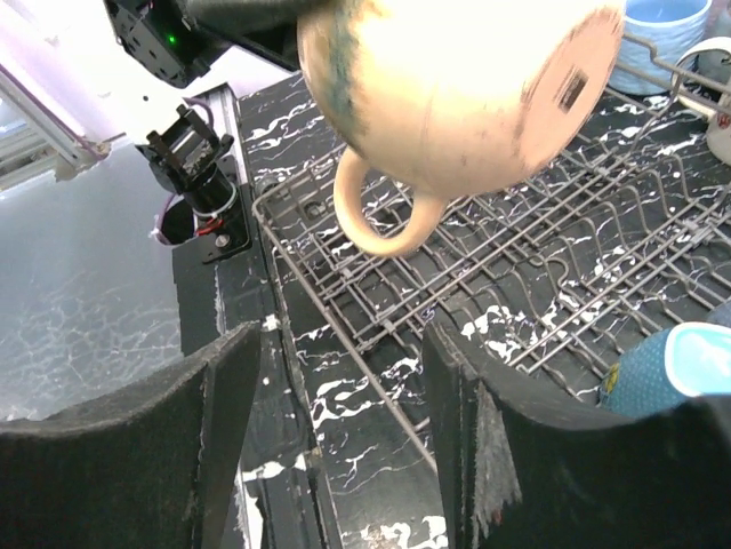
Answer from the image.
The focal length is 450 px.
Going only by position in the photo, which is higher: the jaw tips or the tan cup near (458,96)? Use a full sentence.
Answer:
In the photo, the tan cup near (458,96) appears higher than the jaw tips.
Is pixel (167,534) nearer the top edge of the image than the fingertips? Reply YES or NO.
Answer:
NO.
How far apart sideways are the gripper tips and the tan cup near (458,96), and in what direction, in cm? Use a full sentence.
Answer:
I need to move sideways to line up with the tan cup near (458,96), and the move is 3.4 centimeters right.
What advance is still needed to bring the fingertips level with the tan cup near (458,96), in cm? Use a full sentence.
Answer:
Looking down the gripper's axis, the fingertips are behind the tan cup near (458,96) by 3.4 centimeters.
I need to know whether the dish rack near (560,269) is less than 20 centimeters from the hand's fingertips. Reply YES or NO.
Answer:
NO.
